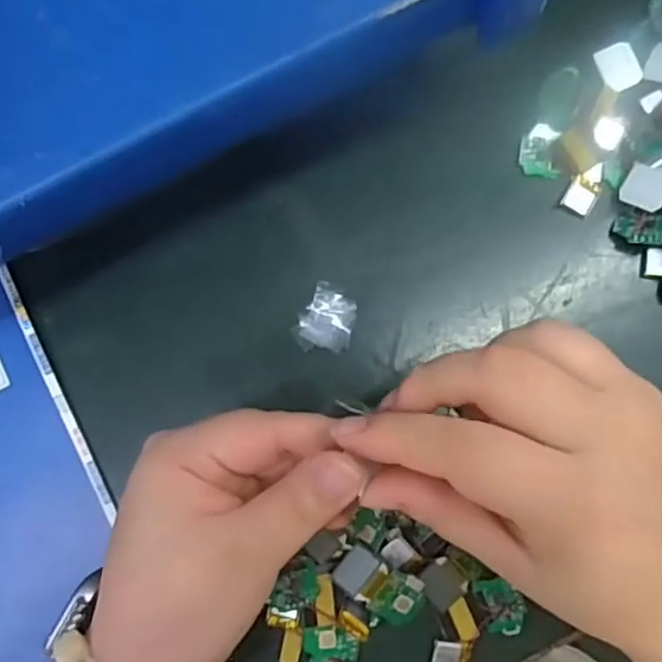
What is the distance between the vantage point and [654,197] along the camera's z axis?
305mm

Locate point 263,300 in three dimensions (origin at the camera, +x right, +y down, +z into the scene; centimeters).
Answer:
(-3.2, -1.4, 32.0)

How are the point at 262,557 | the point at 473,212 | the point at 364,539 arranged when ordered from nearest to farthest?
the point at 262,557 → the point at 364,539 → the point at 473,212

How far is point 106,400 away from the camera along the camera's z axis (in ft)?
1.060

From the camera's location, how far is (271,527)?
21.9cm

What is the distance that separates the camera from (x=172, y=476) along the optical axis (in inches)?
9.04

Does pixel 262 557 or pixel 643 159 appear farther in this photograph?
pixel 643 159

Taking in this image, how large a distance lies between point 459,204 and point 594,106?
7.8 cm

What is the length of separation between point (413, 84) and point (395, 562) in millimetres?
222

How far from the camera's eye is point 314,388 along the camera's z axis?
31.5 cm

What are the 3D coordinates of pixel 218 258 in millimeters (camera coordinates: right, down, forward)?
(-54, -35, 324)

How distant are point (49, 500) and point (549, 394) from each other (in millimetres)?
236

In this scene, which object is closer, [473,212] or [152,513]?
[152,513]

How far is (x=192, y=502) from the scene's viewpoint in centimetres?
22.7

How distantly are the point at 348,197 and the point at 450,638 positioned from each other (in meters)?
0.208

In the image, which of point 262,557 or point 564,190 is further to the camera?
point 564,190

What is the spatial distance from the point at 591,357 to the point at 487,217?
0.438 feet

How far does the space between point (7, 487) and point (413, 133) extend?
0.845 feet

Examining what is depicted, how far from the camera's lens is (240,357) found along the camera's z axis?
31.5 centimetres

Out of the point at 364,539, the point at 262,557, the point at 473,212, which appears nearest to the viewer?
the point at 262,557

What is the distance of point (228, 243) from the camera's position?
32.4 cm

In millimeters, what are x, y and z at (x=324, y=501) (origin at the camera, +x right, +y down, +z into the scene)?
(-2, 55, 216)

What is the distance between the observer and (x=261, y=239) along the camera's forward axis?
32.3cm
